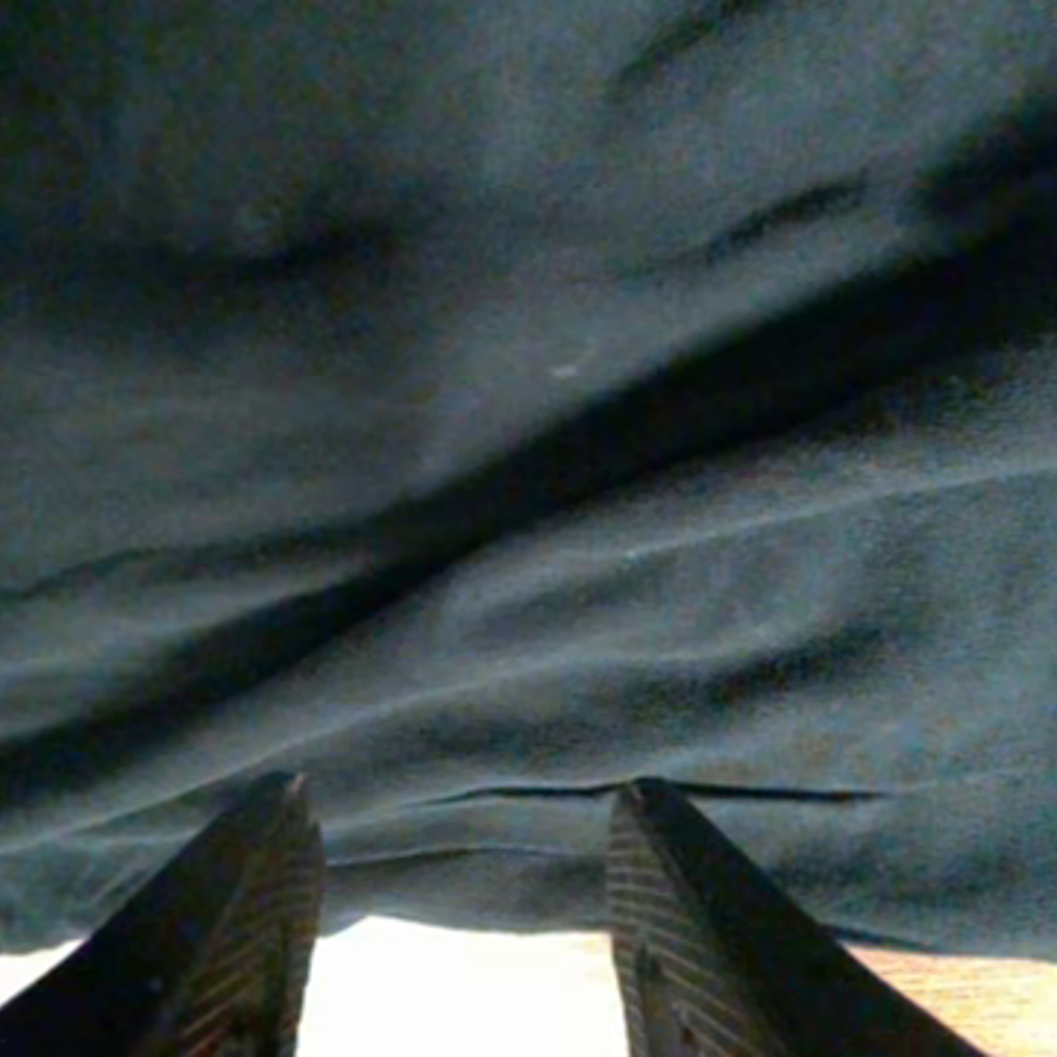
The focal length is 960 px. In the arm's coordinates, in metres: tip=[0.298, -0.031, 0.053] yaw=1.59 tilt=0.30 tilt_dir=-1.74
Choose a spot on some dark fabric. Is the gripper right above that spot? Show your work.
Dark fabric: at (477, 406)
Going straight down, the gripper lands at: (580, 596)
Gap right in the picture ≈ -0.017 m
Gap up in the picture ≈ 0.030 m
Picture right, in the arm's axes = (cos(yaw), sin(yaw)) = (cos(1.59), sin(1.59)) = (-0.019, 1.000)
Picture up, in the arm's axes = (-sin(yaw), cos(yaw)) = (-1.000, -0.019)
Move = gap right × picture right + gap up × picture up = -0.017 × (-0.019, 1.000) + 0.030 × (-1.000, -0.019) = (-0.030, -0.018) m
New position = tip + move = (0.298, -0.031) + (-0.030, -0.018) = (0.268, -0.049) m
Length of the move = √((-0.030)² + (-0.018)²) = 0.035 m
Lined up (within 0.02 m)? 0.035 ≥ 0.02, so no
